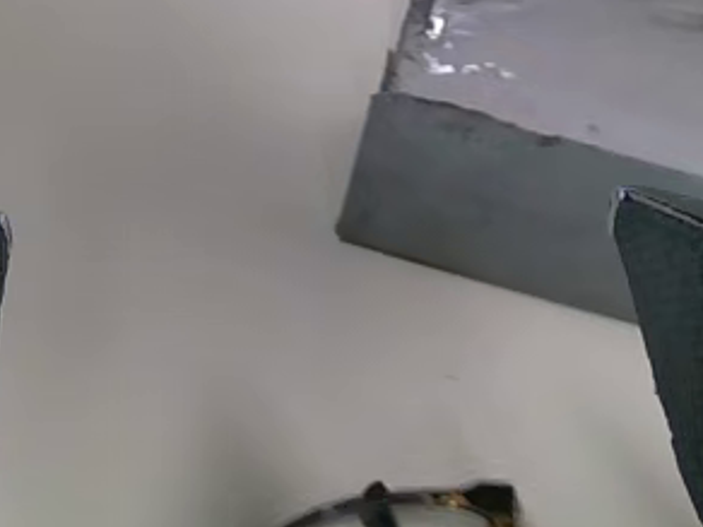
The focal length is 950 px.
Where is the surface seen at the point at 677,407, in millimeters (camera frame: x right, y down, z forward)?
(30, 13, 96)

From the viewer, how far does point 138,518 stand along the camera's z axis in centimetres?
16.9

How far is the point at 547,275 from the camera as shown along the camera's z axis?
0.23 m

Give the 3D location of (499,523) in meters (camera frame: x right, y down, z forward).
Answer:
(0.026, 0.047, 0.181)

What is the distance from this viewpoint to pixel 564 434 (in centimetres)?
20.3

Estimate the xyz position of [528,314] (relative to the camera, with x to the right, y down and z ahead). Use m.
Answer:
(0.040, 0.011, 0.230)

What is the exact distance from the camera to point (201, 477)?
0.581 feet

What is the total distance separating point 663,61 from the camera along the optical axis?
0.29 m

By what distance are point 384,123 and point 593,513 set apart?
89 millimetres

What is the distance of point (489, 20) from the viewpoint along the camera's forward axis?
0.960 feet

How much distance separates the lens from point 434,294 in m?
0.23

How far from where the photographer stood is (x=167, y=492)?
6.83 inches

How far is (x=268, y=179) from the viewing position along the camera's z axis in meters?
0.25

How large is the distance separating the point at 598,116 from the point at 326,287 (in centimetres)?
12.2
